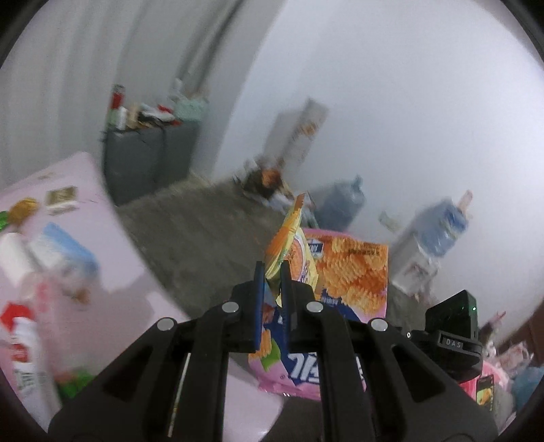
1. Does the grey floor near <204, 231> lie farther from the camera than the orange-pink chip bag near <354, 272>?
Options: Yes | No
Yes
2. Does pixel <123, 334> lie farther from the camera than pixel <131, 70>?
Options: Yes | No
No
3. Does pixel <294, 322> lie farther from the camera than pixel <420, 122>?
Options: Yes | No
No
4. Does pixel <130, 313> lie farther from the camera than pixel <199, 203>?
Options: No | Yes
No
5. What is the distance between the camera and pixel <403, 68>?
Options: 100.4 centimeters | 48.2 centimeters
100.4 centimeters
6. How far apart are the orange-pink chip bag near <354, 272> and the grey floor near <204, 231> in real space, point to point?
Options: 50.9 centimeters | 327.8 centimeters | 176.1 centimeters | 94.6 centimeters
94.6 centimeters
